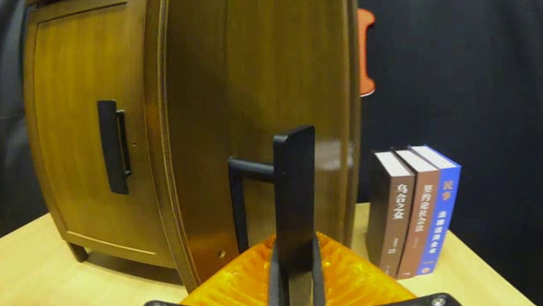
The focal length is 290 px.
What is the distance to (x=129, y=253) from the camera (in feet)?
1.526

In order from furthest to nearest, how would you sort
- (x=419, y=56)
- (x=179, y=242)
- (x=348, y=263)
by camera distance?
1. (x=419, y=56)
2. (x=179, y=242)
3. (x=348, y=263)

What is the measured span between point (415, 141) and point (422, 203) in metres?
0.541

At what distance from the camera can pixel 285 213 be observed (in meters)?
0.120

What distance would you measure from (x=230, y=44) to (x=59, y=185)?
1.600ft

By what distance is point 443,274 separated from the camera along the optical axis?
17.87 inches

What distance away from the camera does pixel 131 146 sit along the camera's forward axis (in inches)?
15.07

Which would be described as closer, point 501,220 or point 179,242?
point 179,242

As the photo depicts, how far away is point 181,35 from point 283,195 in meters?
0.099

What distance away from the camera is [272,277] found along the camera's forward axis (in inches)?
4.29

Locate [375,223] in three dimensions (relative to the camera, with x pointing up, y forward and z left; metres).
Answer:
(-0.171, 0.530, -0.208)

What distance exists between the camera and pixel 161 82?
0.120m

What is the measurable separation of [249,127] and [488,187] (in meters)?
1.146

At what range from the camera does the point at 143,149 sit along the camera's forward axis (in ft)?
1.259

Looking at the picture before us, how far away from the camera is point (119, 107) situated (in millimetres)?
363

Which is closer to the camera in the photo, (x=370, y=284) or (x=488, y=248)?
(x=370, y=284)

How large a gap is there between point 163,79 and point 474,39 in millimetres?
1085

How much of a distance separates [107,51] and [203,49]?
30.5cm

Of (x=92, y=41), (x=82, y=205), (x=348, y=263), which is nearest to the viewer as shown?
(x=348, y=263)

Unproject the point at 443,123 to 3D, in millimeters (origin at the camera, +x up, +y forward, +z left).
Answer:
(94, 848, -609)

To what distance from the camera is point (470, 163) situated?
87.0 centimetres

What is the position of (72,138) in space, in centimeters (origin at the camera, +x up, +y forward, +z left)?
(1.0, 38.0, 33.1)

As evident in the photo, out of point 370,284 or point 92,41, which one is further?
point 92,41
